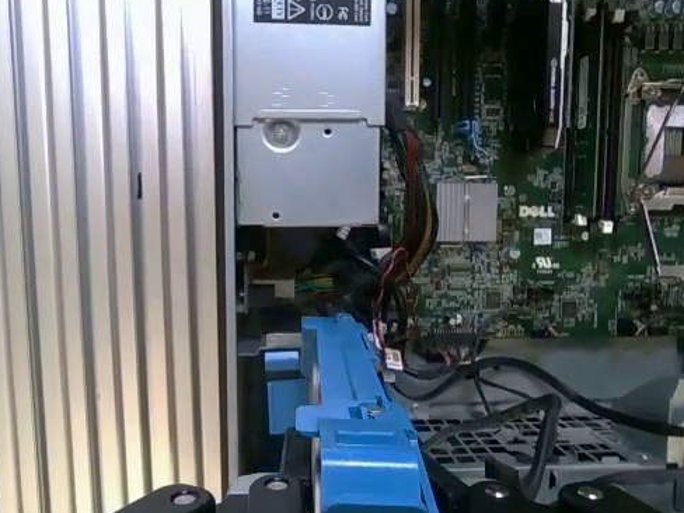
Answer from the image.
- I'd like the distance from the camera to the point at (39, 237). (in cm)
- The depth is 41.7cm.
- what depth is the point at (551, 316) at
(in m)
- 0.430m or so.
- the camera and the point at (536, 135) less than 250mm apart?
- Nope
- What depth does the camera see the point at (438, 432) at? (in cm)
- Its depth is about 39.9cm.
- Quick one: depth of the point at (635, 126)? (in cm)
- I'd say 42.5cm.
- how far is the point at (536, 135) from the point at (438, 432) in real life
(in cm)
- That's roughly 21.3cm.
